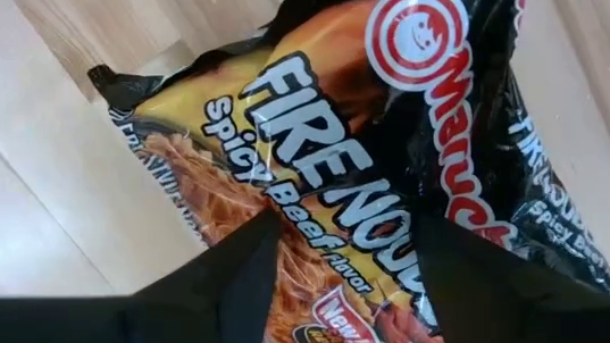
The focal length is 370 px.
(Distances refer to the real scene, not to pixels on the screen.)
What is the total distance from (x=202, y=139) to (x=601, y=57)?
0.126 metres

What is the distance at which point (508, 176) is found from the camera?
9.4 centimetres

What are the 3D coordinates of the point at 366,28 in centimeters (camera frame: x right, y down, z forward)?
(1.3, -3.1, 7.8)

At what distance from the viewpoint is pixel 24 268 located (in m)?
0.161

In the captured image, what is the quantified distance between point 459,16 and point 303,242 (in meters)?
0.069

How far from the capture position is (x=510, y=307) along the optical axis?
6.2 cm

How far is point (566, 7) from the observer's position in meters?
0.111

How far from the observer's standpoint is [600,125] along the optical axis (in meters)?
0.119

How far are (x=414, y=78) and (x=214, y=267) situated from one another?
0.191 ft

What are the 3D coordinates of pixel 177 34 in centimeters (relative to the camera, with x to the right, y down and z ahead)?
(-4.4, -4.7, 12.8)

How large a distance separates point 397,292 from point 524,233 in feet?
0.127

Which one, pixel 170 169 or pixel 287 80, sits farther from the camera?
pixel 170 169

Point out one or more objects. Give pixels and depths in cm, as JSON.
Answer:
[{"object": "dark Fire Noodle packet", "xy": [401, 105], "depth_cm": 8.5}]

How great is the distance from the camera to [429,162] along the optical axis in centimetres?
9.2

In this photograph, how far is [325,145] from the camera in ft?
0.295

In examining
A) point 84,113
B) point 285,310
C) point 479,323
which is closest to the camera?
point 479,323

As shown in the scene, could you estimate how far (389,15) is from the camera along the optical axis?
0.252 ft

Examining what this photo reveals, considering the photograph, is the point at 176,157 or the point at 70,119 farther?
the point at 70,119
